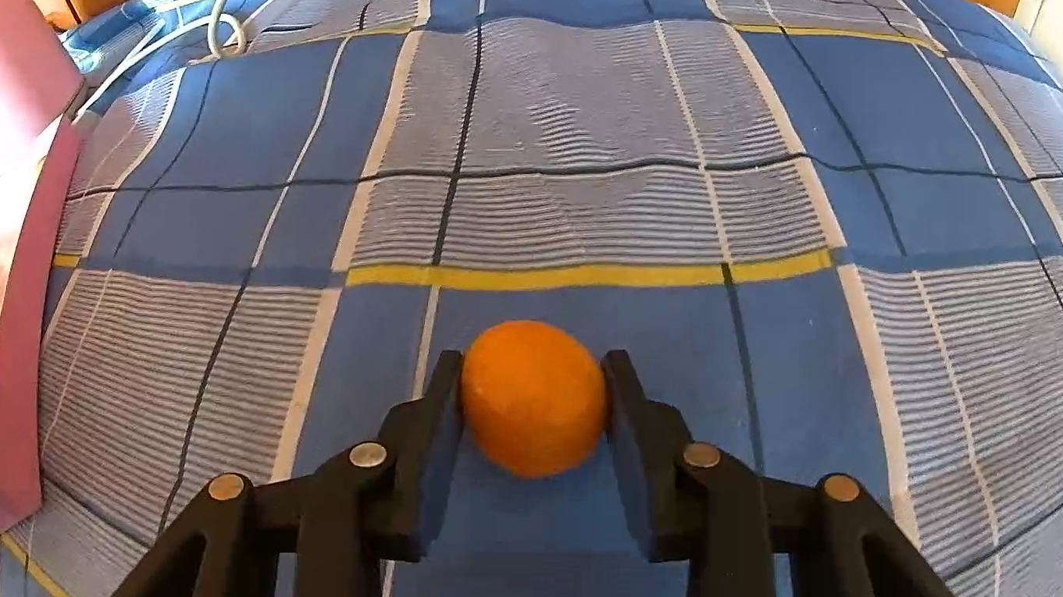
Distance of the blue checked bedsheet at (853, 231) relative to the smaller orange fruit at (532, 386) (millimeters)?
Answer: I get 127 millimeters.
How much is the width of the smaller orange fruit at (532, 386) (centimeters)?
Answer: About 3.2 centimeters.
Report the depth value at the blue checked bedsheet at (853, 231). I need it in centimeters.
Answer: Roughly 14.3 centimeters.
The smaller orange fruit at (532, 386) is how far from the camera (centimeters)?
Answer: 9.7 centimeters or so.
